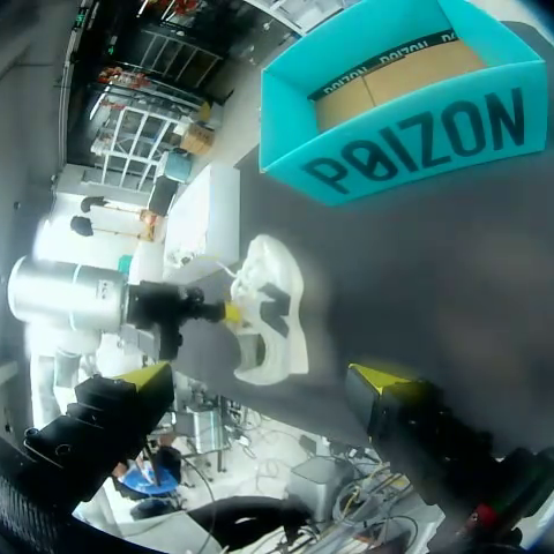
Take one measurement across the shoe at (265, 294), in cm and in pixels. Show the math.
True span ~ 27.5 cm
Edge pixels: (262, 235), (271, 383)
Span in pixels = sqrt((271 - 262)**2 + (383 - 235)**2) = 148 px
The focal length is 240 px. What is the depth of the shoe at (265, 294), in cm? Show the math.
Depth = focal length * true span / span in pixels = 240 * 27.5 / 148 = 44.6 cm
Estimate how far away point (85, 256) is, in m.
3.60
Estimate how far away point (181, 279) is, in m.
0.83
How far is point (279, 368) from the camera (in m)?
0.39
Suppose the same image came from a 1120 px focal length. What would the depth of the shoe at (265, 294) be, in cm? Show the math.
Depth = focal length * true span / span in pixels = 1120 * 27.5 / 148 = 208.1 cm
